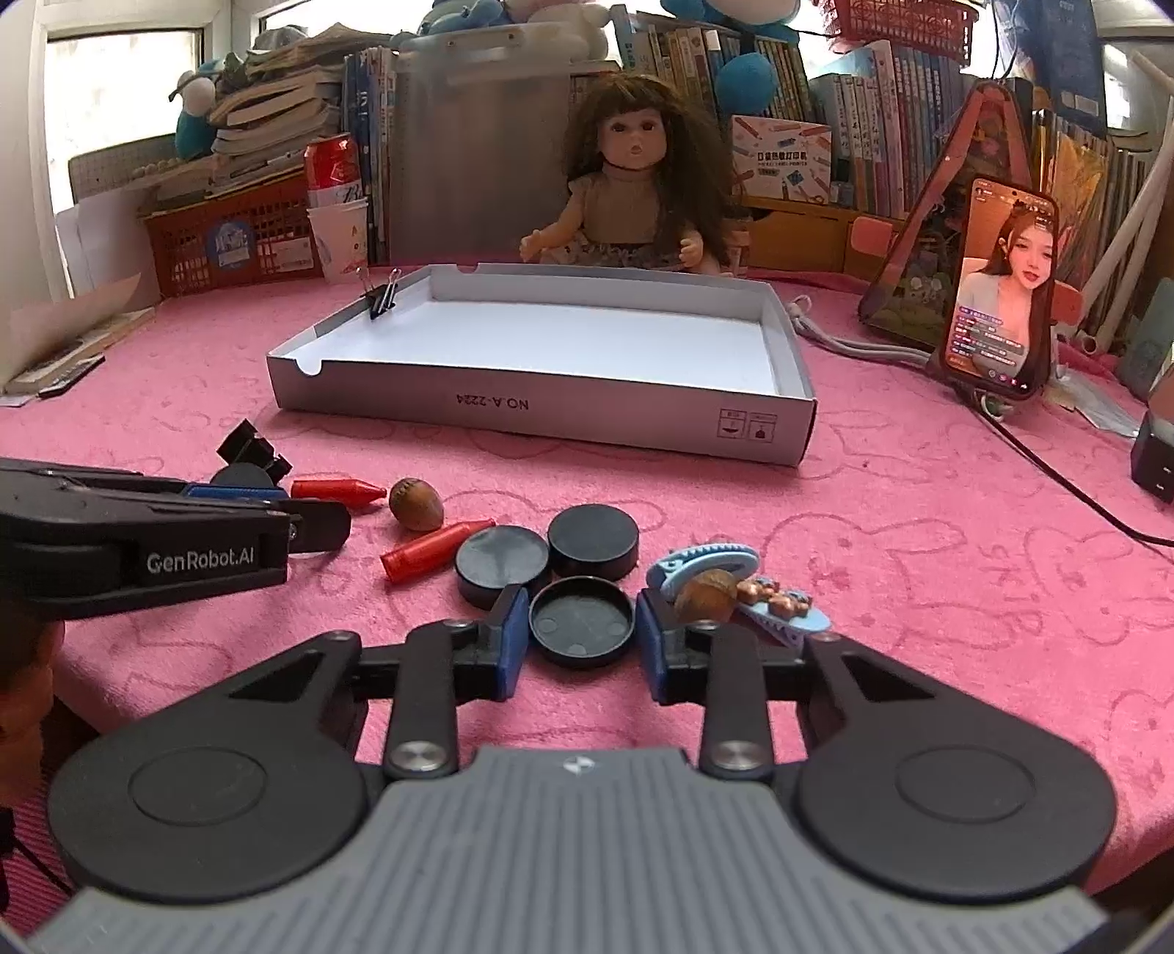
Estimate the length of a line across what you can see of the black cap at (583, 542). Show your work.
Real span ≈ 3.2 cm
Edge pixels: (549, 542), (638, 542)
Apparent span = 638 - 549 = 89 px
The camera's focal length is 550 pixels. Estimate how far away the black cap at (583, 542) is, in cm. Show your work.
Depth = focal length · real span / apparent span = 550 · 3.2 / 89 = 19.8 cm
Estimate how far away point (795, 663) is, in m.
0.087
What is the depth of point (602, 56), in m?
0.538
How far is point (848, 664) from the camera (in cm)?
7.9
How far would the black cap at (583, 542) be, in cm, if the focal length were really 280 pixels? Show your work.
Depth = focal length · real span / apparent span = 280 · 3.2 / 89 = 10.1 cm
